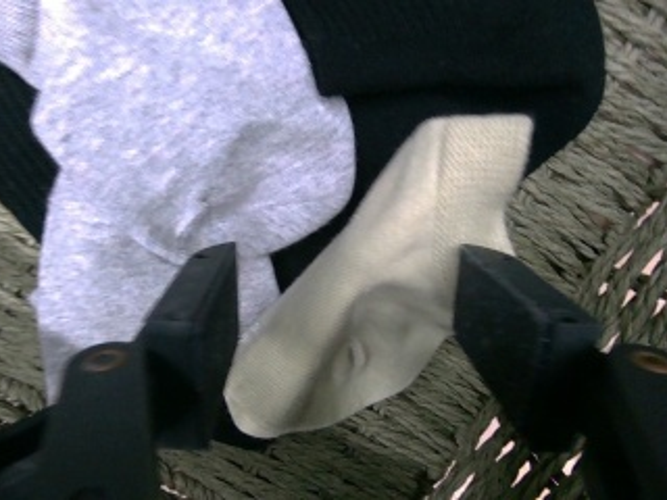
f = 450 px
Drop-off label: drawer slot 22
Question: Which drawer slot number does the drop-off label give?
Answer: The label gives drawer slot 22.

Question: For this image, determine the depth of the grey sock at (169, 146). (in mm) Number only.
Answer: 116

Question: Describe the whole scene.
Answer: A cream sock lies partly over light grey and black knitted items. They rest on a woven, rope-like surface with gaps showing at the lower right. Dark jaws reach in from the left and right at the bottom of the view.

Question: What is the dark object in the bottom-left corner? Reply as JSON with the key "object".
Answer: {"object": "gripper jaw"}

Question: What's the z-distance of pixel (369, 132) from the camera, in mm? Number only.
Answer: 136

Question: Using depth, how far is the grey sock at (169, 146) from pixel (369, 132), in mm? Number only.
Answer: 58

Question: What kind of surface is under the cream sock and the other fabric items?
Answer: They are lying on a woven, rope-like surface.

